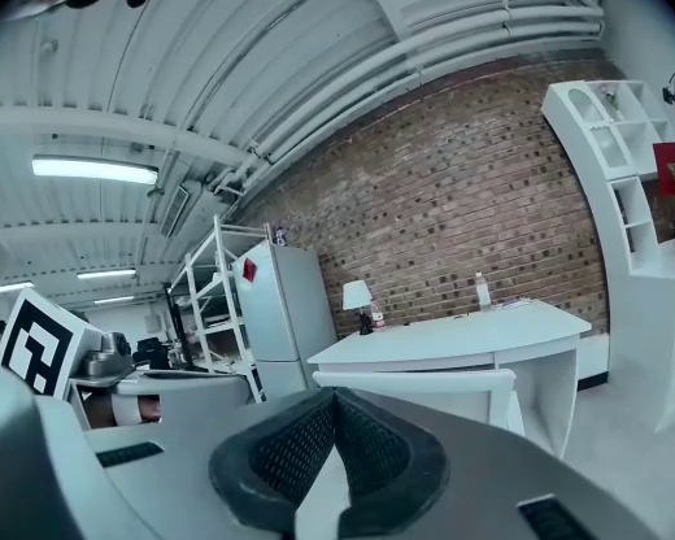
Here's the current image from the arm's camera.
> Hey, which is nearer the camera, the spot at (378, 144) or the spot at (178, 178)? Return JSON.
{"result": "spot at (378, 144)"}
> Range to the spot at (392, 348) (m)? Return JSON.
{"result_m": 0.88}
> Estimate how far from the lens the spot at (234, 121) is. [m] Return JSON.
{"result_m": 1.63}
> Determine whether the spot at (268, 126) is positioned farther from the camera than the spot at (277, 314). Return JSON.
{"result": true}
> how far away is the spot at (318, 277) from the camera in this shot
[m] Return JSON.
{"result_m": 1.72}
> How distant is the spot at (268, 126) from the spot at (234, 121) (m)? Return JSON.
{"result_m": 0.36}
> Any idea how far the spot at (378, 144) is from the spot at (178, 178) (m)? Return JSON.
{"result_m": 2.42}
